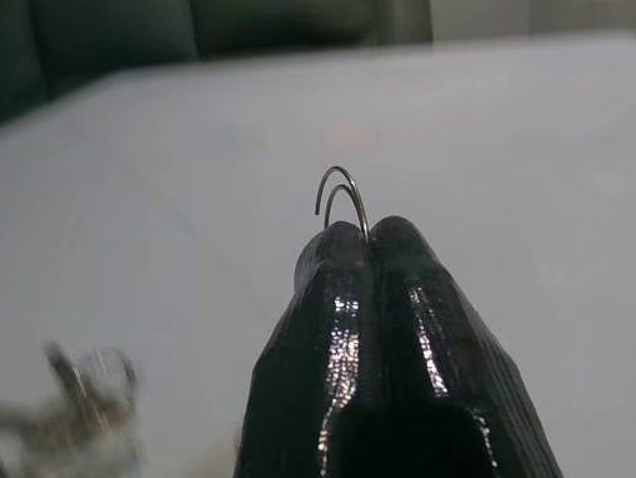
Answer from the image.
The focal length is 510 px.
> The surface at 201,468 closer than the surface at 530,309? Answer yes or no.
yes
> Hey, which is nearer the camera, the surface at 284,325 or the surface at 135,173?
the surface at 284,325
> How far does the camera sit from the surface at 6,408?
0.18 m
